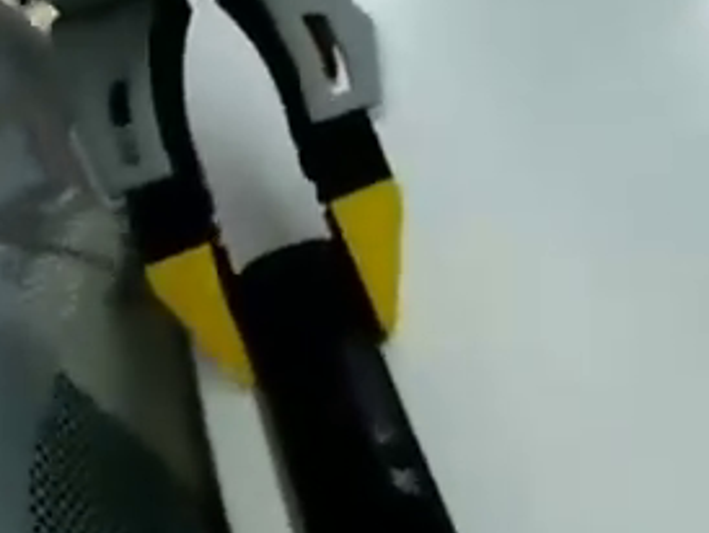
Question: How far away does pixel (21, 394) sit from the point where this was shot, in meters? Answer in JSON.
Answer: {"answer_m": 0.193}

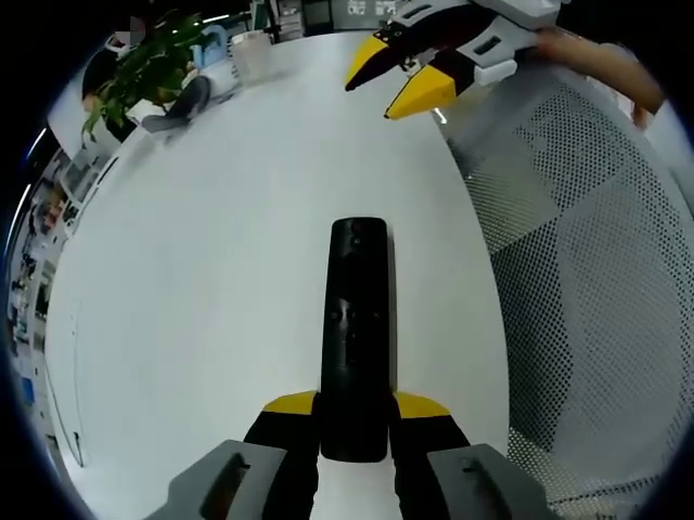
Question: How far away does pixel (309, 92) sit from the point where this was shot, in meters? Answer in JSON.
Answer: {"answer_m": 0.272}

